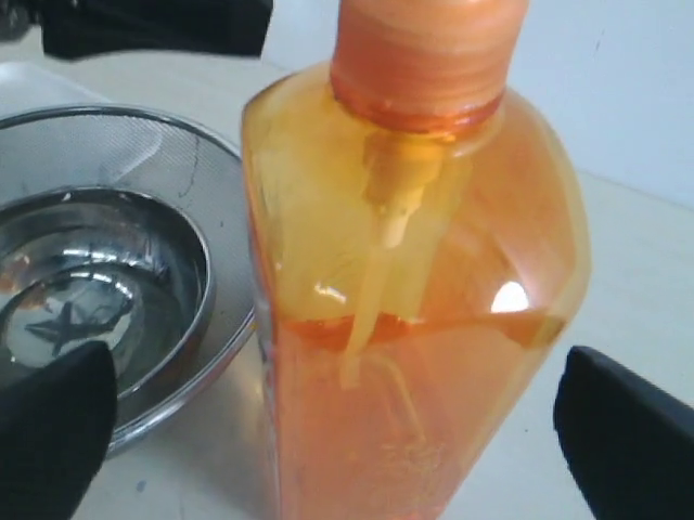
> How much distance separates the camera from the surface at column 18, row 352 in inches? Just the number.
11.0
> depth from camera for the surface at column 504, row 286
Measure in inches. Just the number.
13.9
> From this vantage point, how far off is the surface at column 515, row 197 in inches? Just the number.
16.3
> i need the depth for the surface at column 181, row 256
Measure in inches. Just the number.
12.0
